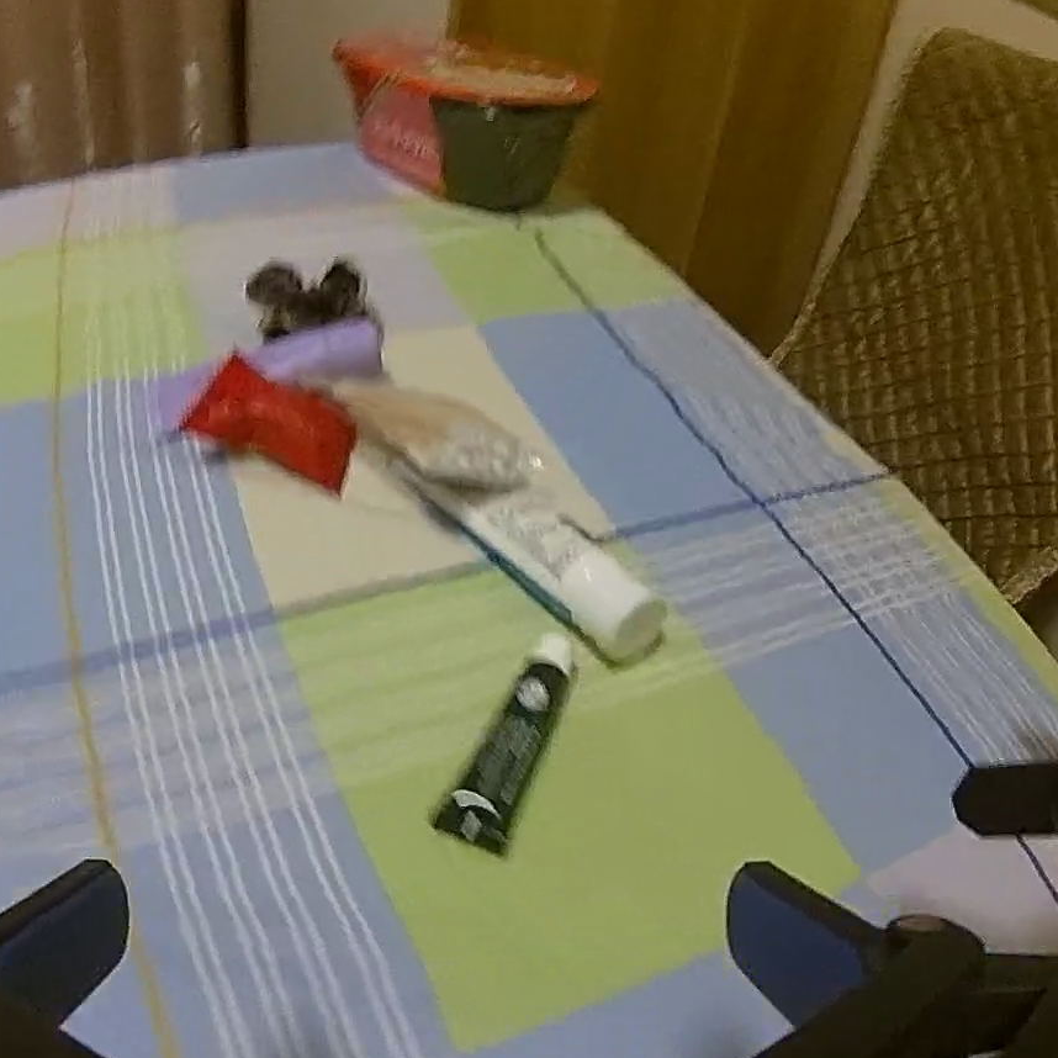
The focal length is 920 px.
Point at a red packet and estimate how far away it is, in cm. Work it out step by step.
Position in the image: (244, 408)
Edge pixels: (205, 390), (352, 451)
Span in the image = sqrt((352 - 205)**2 + (451 - 390)**2) = 159 px
True span ~ 6.9 cm
Distance = focal length * true span / span in the image = 920 * 6.9 / 159 = 39.9 cm
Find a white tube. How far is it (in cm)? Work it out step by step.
Position in the image: (539, 548)
Edge pixels: (508, 573), (560, 514)
Span in the image = sqrt((560 - 508)**2 + (573 - 514)**2) = 79 px
True span ~ 2.9 cm
Distance = focal length * true span / span in the image = 920 * 2.9 / 79 = 33.8 cm
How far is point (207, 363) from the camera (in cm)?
43.5
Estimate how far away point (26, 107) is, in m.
1.21
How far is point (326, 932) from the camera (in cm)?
25.7
